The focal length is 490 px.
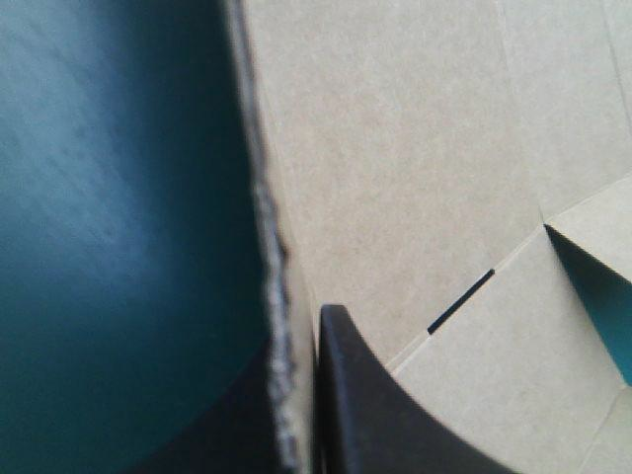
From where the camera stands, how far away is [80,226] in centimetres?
20.7

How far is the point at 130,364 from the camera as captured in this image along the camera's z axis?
0.676ft

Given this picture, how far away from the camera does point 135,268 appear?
0.211 m

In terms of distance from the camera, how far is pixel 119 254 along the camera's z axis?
209mm

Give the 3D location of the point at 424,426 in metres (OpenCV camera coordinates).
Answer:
(0.016, 0.030, 0.070)

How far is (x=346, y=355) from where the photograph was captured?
0.091 m

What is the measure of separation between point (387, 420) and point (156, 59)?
204 millimetres

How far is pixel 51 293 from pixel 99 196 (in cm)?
4.4

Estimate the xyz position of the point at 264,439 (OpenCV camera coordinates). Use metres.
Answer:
(-0.006, 0.030, 0.065)

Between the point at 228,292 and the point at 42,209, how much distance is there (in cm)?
8.4

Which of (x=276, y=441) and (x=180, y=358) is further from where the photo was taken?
(x=180, y=358)

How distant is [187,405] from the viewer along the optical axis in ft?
0.693

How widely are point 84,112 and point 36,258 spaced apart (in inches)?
2.56

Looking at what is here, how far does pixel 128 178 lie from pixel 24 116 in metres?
0.048

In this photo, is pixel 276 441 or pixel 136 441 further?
pixel 136 441

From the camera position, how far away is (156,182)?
21.9 cm

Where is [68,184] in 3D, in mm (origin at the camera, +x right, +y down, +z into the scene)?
(-103, -12, 208)

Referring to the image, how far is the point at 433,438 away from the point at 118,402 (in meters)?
0.174

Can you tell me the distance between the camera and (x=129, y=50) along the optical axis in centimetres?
22.5

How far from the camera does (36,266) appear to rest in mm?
199
